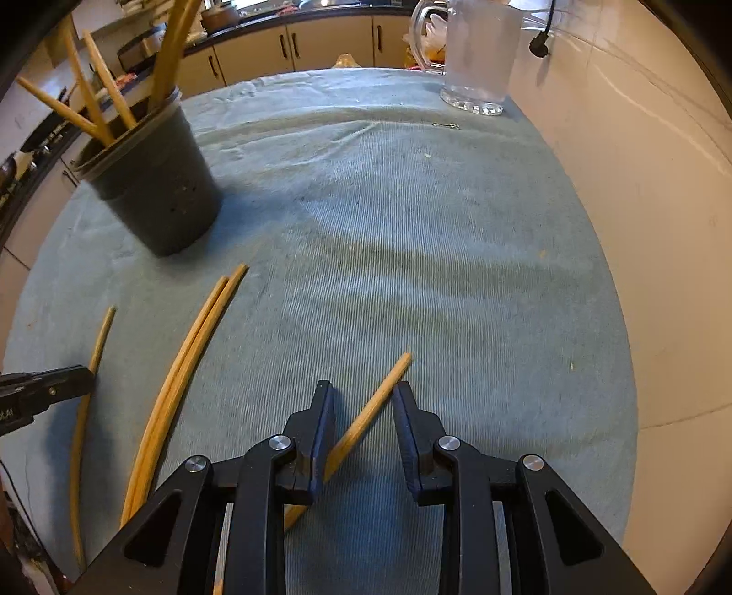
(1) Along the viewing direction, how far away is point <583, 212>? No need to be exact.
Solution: 17 centimetres
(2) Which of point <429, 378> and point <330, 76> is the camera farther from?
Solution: point <330, 76>
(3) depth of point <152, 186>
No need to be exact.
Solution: 12 centimetres
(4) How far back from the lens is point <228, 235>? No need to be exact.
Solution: 17 centimetres
